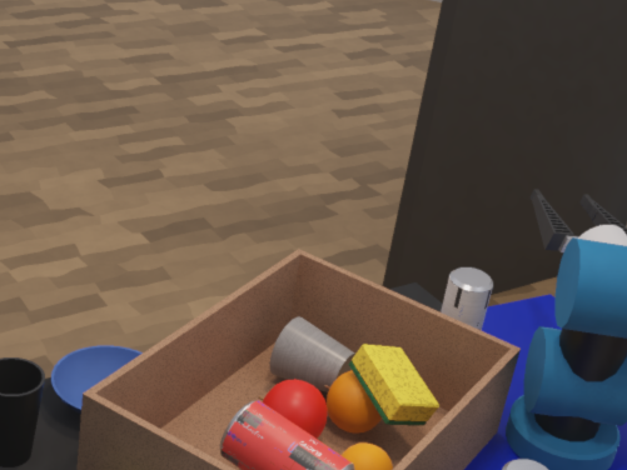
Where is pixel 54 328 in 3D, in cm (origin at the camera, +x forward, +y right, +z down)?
(270.3, -54.2, 19.5)

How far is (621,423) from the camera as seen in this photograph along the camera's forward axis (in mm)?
1451

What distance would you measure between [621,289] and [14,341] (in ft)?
5.289

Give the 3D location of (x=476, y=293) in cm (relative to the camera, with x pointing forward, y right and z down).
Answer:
(153.8, 19.3, 6.9)

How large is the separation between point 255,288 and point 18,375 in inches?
11.73

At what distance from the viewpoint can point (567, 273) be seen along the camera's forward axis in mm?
1381

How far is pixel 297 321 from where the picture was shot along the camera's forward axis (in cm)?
151.8

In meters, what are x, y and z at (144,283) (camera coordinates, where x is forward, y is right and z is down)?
(2.907, -0.379, 0.108)

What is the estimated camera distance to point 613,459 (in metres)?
1.495

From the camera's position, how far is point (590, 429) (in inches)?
57.68

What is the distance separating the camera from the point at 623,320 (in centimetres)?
134.0

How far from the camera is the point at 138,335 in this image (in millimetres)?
2725

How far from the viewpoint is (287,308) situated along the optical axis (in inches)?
62.94

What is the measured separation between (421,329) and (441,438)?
0.221 metres

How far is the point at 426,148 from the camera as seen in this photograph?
2.692 meters
